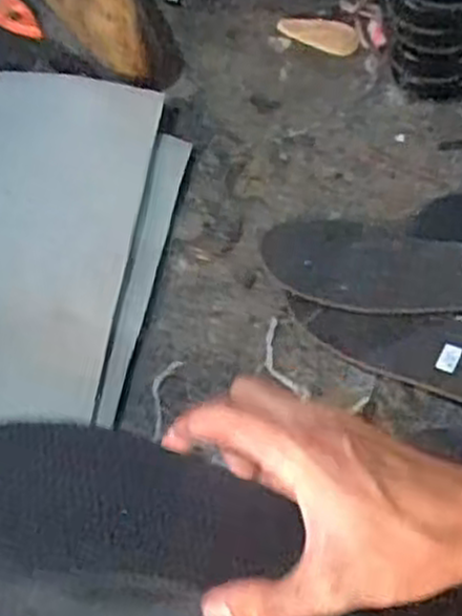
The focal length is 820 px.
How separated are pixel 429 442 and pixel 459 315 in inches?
4.26

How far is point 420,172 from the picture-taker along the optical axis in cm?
68.7

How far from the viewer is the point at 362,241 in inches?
25.31

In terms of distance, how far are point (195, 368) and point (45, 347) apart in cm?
11.0

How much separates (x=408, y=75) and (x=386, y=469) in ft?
1.470

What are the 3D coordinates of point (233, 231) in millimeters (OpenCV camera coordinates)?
(2, -59, 650)

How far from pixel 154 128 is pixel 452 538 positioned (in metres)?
0.434

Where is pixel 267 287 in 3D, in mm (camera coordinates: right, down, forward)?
(27, -15, 624)

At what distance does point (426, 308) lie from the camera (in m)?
0.603

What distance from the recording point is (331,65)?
754 mm

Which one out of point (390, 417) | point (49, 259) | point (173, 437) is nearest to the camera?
point (173, 437)

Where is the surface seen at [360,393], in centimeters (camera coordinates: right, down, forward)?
(9.0, 6.0, 56.6)

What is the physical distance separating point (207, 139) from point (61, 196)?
13.1 centimetres

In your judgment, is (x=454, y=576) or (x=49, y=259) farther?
(x=49, y=259)

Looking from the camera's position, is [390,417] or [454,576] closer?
[454,576]

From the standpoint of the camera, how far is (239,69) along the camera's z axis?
0.738 meters

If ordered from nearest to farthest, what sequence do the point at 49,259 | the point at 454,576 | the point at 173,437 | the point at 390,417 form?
the point at 454,576 → the point at 173,437 → the point at 390,417 → the point at 49,259

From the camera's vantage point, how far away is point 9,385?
57.6 cm

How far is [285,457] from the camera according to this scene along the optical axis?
379 mm

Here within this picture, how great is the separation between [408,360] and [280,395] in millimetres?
184

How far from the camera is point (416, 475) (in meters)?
0.374

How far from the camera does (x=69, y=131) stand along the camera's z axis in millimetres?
672

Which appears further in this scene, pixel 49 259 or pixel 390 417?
pixel 49 259
